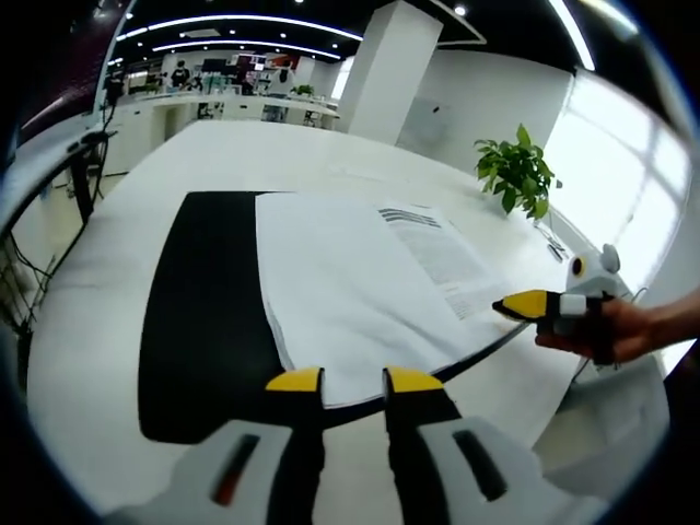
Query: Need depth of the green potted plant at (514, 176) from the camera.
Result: I'd estimate 67.1 cm.
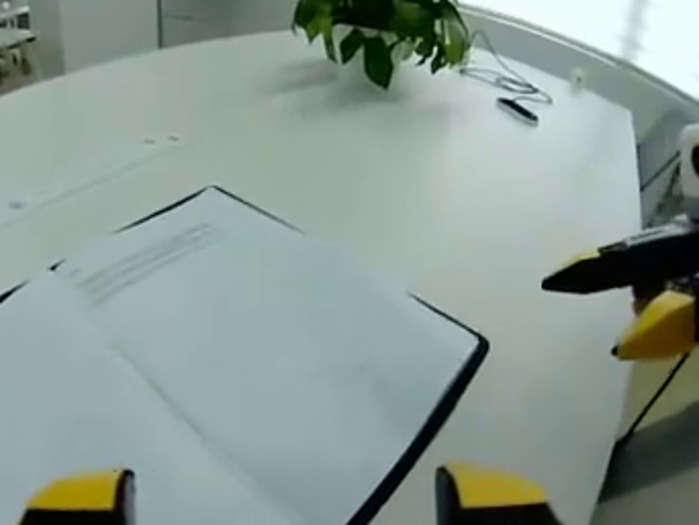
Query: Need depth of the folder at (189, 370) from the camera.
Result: I'd estimate 25.4 cm.
